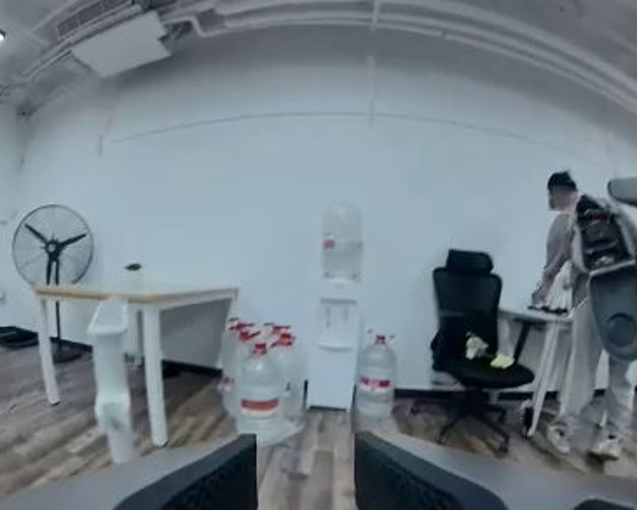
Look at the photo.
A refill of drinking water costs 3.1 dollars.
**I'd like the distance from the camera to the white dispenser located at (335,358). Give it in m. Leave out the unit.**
1.53

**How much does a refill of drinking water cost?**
A refill costs 3.1 dollars.

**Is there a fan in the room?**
Yes, there is.

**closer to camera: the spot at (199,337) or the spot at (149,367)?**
spot at (149,367)

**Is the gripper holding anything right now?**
No, the gripper's jaws are open and empty.

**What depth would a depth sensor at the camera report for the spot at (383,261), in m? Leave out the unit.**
1.85

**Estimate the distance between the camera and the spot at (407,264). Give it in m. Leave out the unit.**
1.83

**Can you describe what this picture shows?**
A wide view of a white-walled room with a wood-look floor, showing a standing fan, a table, large water bottles around a water dispenser, a black office chair and a person with gear on their back at a small table.

